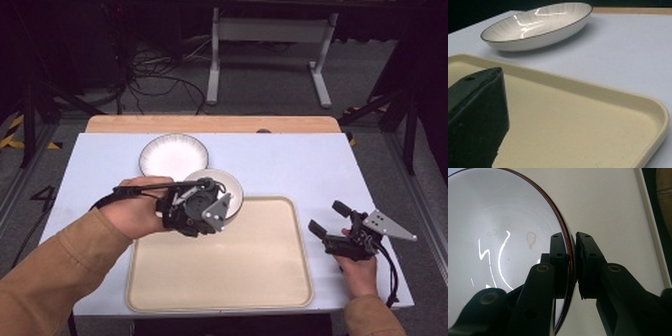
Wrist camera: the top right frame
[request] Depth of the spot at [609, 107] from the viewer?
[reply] 23.6 centimeters
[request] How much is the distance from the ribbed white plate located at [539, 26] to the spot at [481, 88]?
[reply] 44.7 centimeters
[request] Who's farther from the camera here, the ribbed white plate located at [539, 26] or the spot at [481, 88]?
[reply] The ribbed white plate located at [539, 26]
